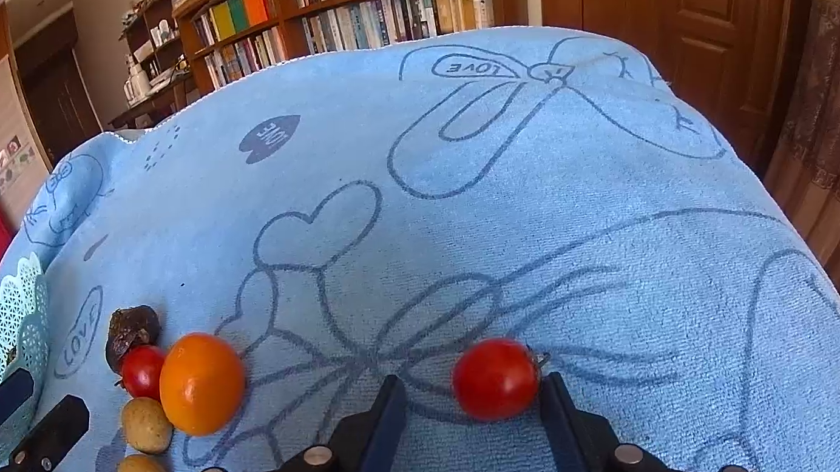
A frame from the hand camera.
With a horizontal ruler's zero at the left edge of the photo, which has the larger reading, the tomato near <498, 374> or the orange near <201, 376>?
(1) the tomato (2) the orange
Answer:
(1)
Is the orange near <201, 376> closest to the right or left edge of the photo?
(1) left (2) right
Answer:
(1)
